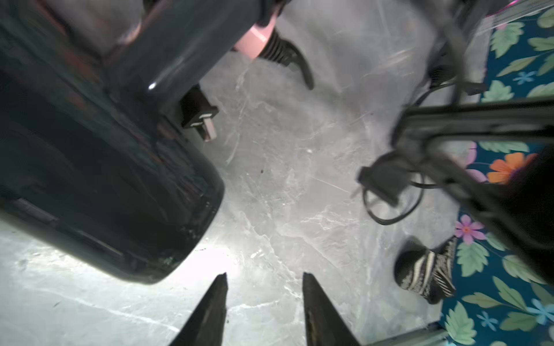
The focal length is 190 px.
The point at [46, 134] — depth?
=> 6.9 cm
how far between the point at [226, 263] and the point at [222, 321]
=> 9.3 cm
How far is the point at [346, 291] from where the picture was taken?
=> 25.7 cm
